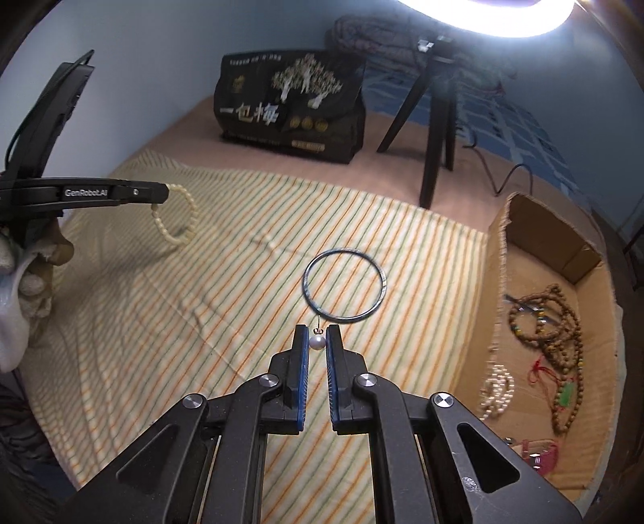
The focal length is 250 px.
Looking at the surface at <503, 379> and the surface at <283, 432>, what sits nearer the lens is the surface at <283, 432>.
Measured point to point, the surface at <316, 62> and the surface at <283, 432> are 348 millimetres apart.
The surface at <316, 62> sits 229 millimetres from the camera.
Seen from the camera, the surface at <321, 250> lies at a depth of 223 millimetres.
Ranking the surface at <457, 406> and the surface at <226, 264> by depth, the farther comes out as the surface at <226, 264>.
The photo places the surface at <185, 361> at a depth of 168 millimetres.
